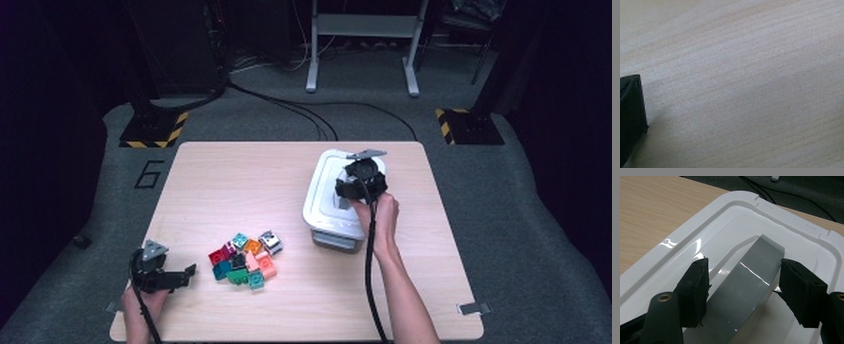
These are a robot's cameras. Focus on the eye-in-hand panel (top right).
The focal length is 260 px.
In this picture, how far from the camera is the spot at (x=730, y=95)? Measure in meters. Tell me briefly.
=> The depth is 0.106 m.
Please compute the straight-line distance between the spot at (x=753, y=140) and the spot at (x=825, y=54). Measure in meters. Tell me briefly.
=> Looks like 0.049 m.
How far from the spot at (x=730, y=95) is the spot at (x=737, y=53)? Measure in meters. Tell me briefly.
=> Around 0.020 m.
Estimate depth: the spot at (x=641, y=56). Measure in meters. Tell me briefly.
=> Roughly 0.115 m from the viewpoint.
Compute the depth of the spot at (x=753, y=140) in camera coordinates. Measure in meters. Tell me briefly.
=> I'd say 0.098 m.
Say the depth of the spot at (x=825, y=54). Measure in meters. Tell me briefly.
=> It's 0.111 m away.
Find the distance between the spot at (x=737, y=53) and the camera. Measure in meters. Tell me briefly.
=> About 0.114 m.
